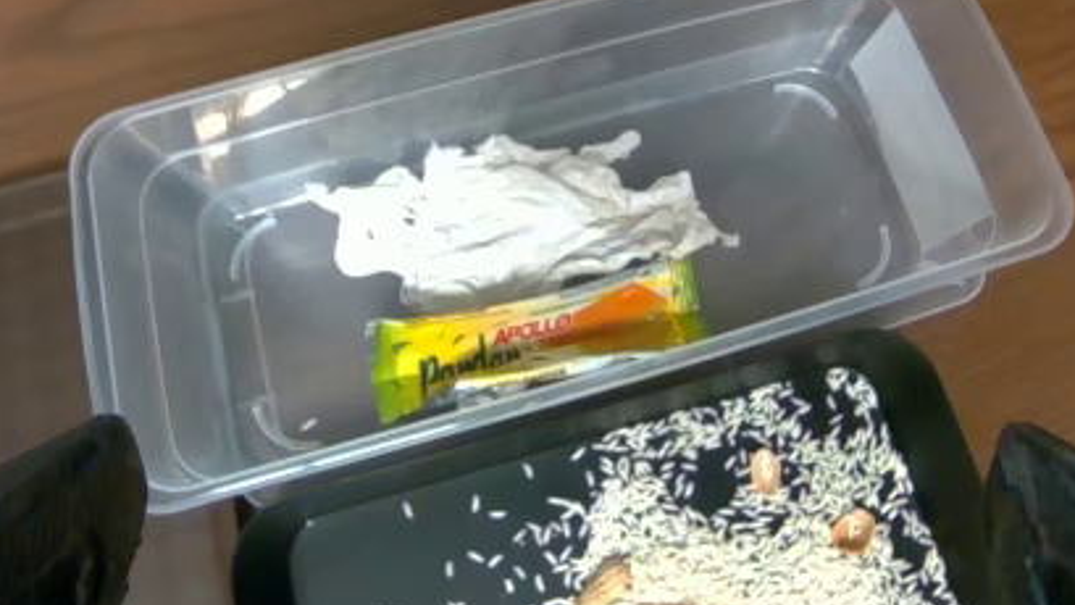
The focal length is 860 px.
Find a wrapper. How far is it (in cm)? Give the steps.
Location: (540, 338)
Endpoints: (374, 375), (691, 289)
Apparent size = √((691 - 374)² + (375 - 289)²) = 328 px
Physical size ≈ 13.3 cm
Distance from the camera = focal length · physical size / apparent size = 860 · 13.3 / 328 = 34.9 cm
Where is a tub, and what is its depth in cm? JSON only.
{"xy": [981, 59], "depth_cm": 30.8}
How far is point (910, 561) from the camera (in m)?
0.341
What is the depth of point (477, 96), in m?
0.348
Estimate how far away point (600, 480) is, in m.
0.350
